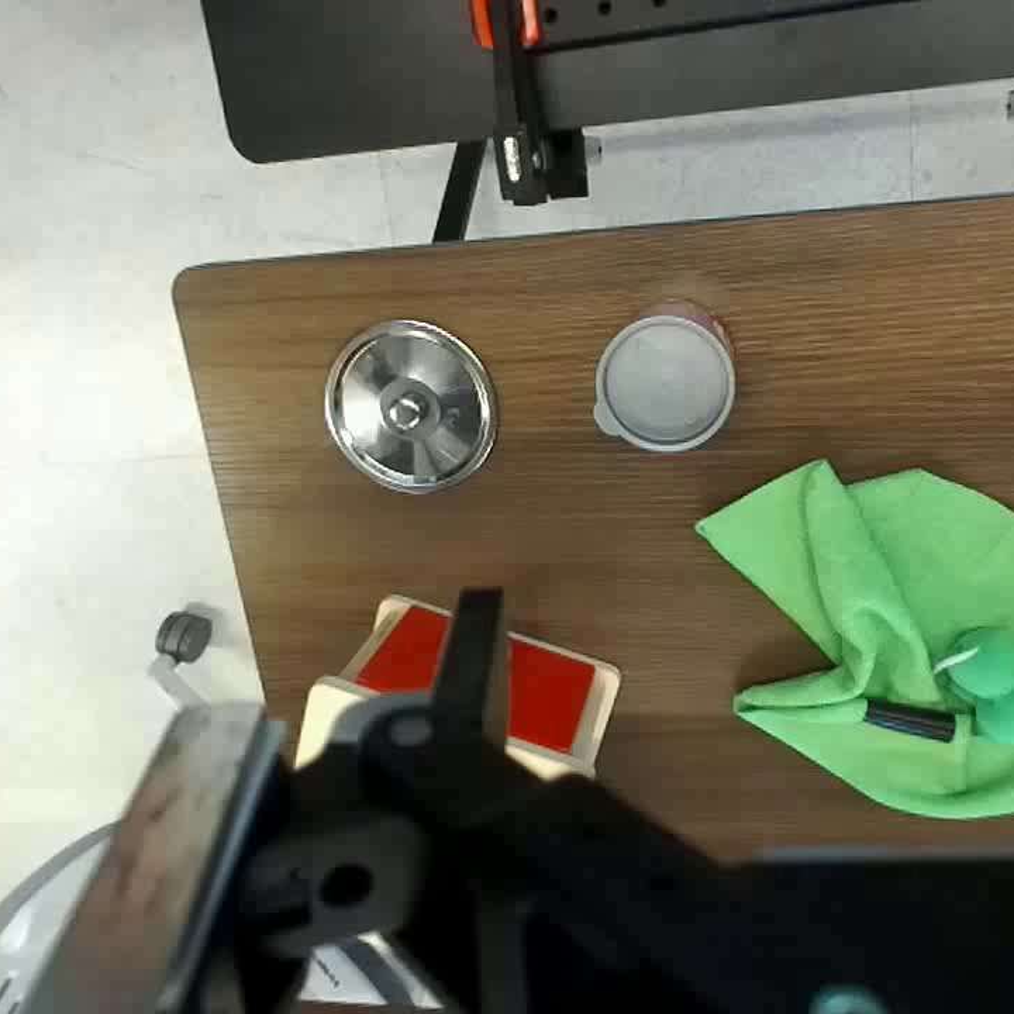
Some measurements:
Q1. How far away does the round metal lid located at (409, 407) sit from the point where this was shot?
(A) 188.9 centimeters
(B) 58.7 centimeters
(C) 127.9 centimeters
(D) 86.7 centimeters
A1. B

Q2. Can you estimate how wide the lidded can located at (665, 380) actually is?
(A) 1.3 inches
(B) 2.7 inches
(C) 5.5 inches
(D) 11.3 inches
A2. B

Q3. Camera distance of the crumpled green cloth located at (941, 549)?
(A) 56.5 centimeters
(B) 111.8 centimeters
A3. A

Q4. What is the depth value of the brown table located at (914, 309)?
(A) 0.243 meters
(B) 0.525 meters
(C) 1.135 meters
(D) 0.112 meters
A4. B

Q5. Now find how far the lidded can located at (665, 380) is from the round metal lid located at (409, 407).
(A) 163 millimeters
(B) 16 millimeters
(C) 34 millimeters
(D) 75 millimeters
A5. A

